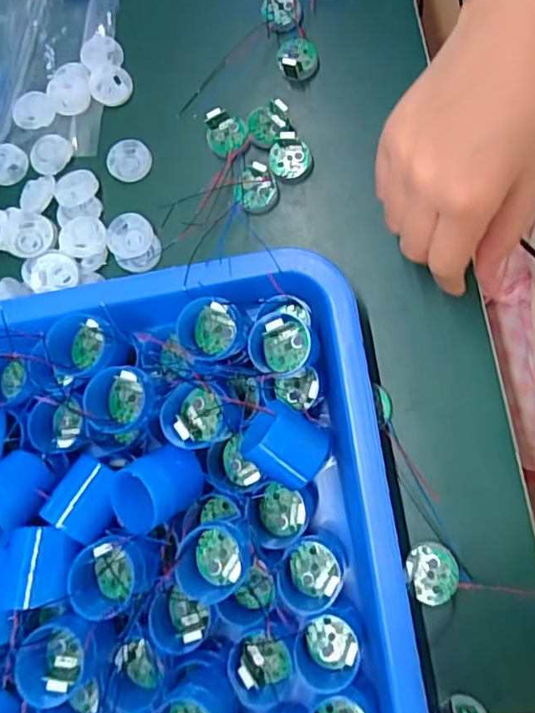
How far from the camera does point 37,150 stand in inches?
14.80

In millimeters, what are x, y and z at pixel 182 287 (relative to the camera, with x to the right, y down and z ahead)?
(-43, -41, 320)

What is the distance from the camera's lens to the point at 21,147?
38.1 centimetres

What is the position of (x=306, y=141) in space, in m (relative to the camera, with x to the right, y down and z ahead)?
(0.023, -0.134, 0.344)

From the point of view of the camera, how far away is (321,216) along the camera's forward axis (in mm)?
336

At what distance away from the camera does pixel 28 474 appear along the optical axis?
31.4 cm

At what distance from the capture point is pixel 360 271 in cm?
32.8

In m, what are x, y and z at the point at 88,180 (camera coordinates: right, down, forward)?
(-0.108, -0.111, 0.363)

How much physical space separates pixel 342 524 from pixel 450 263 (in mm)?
145

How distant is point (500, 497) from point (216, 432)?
0.492ft

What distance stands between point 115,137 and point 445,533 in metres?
0.297

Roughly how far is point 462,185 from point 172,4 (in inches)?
10.42

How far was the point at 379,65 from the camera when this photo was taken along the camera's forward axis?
332 mm

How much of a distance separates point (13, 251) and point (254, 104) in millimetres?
166

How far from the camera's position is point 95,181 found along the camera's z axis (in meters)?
0.363

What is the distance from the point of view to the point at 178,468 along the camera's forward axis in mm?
297

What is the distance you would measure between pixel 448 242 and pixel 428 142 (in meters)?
0.047

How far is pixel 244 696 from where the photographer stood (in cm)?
30.6
